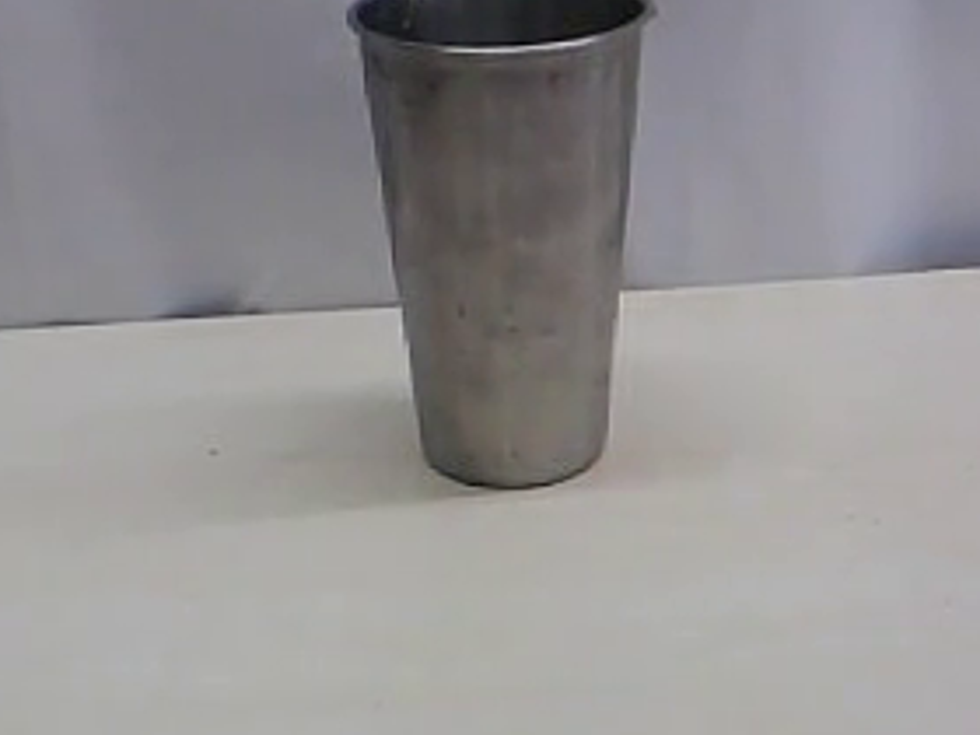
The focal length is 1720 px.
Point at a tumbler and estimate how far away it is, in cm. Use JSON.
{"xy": [505, 215], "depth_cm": 49.3}
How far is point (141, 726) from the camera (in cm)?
44.9
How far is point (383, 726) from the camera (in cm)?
44.6
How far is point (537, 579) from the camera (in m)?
0.51
